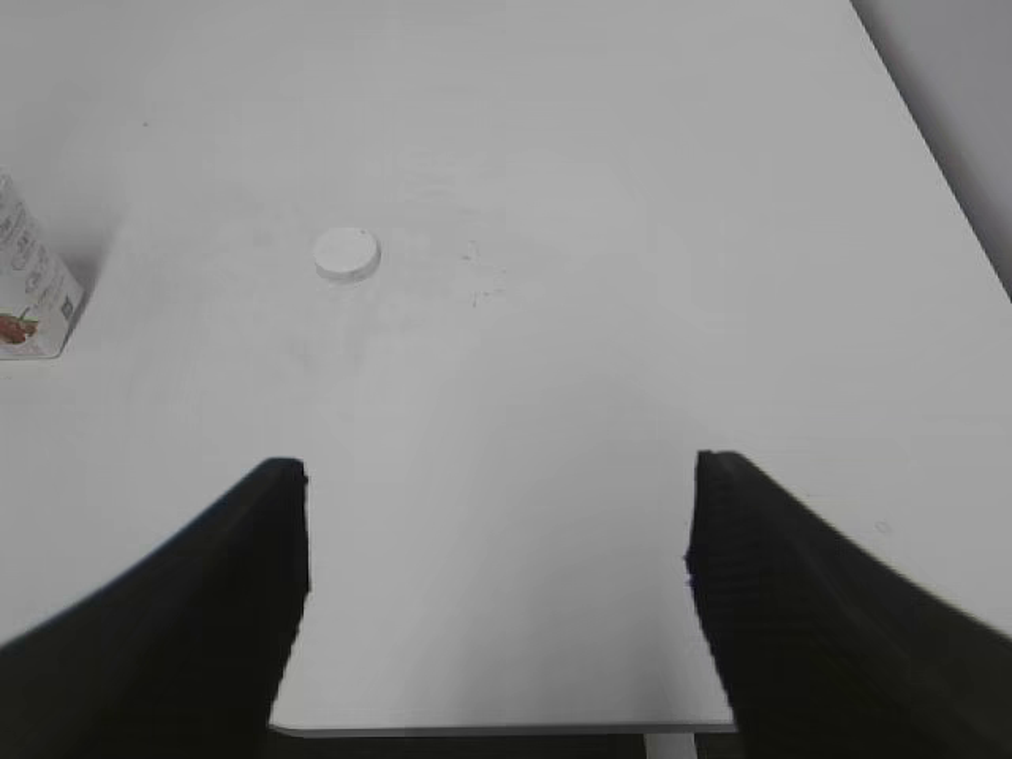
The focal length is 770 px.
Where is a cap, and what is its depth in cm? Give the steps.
Location: (348, 255)
Edges: (313, 255), (380, 255)
Size in pixels = 380 - 313 = 67 px
Real size ≈ 4.1 cm
Distance = focal length * real size / size in pixels = 770 * 4.1 / 67 = 47.1 cm
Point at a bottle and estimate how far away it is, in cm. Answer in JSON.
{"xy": [30, 293], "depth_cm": 40.9}
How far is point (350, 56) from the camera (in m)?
0.61
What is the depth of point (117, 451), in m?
0.40
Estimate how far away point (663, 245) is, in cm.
48.0
